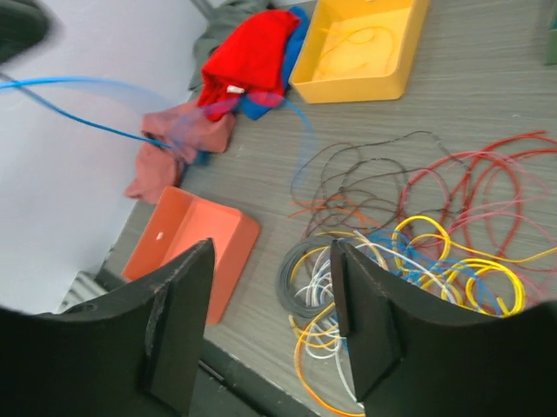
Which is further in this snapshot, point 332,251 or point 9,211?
point 9,211

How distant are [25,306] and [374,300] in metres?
0.856

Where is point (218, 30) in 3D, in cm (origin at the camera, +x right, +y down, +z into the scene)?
(-13.8, -40.1, 76.4)

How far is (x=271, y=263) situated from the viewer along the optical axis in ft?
1.733

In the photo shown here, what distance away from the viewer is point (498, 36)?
0.477m

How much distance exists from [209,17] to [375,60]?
0.522m

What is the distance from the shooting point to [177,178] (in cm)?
70.5

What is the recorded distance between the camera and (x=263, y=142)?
63.9cm

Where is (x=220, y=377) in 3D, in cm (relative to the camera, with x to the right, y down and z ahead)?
(-8.9, 25.6, 51.2)

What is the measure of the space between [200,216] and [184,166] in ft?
0.439

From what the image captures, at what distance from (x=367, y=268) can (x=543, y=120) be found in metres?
0.435

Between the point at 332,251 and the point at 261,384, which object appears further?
the point at 261,384

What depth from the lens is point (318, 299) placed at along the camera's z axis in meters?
0.463

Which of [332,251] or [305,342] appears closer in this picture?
[332,251]

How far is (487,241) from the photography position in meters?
0.389

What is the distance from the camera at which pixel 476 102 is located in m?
0.457

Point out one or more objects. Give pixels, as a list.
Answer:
- cables (418, 252)

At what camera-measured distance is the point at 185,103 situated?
0.731m
